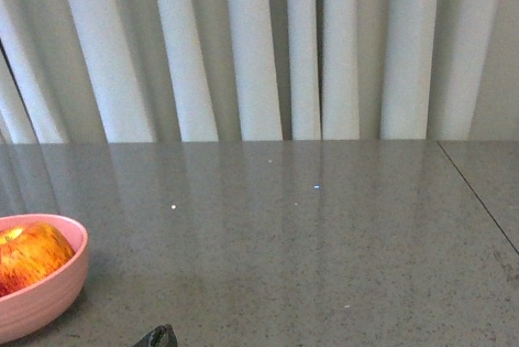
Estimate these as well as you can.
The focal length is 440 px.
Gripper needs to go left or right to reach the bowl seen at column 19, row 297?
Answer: Left
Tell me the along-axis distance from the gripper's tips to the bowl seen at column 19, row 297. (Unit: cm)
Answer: 15.0cm
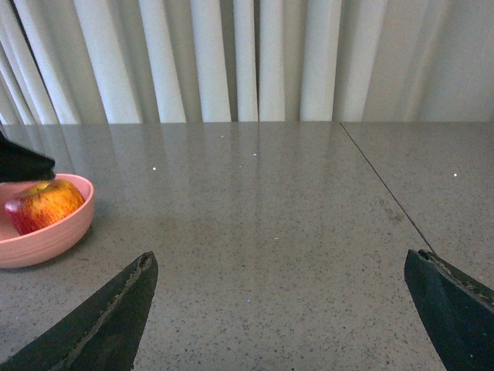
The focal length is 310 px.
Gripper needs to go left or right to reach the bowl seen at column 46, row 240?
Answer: Left
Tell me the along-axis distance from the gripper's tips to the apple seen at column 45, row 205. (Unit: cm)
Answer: 18.0cm
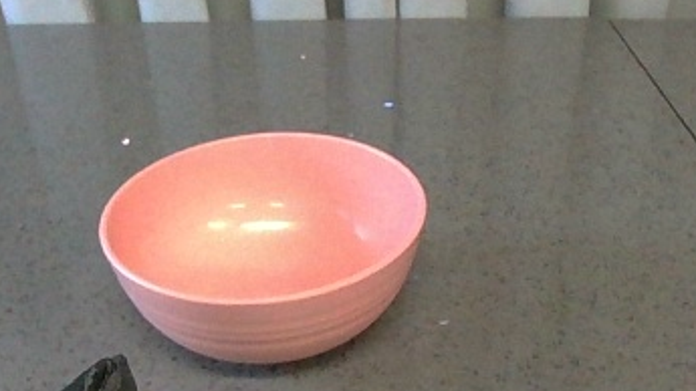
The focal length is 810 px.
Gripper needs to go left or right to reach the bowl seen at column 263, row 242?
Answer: Left
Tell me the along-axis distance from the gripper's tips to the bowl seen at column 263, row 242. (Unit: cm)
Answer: 24.9cm
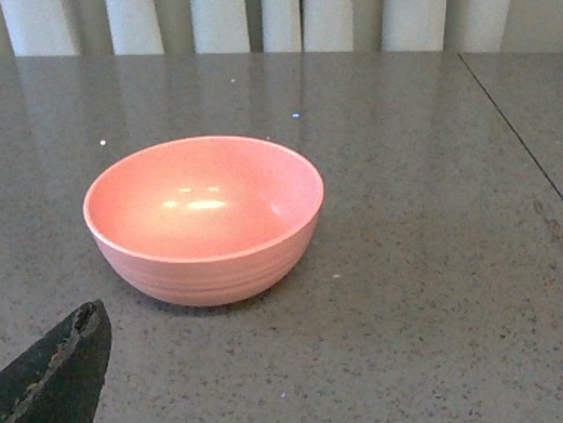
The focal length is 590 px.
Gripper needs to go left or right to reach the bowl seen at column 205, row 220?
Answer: Left
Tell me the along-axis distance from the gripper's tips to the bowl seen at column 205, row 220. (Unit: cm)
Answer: 24.7cm
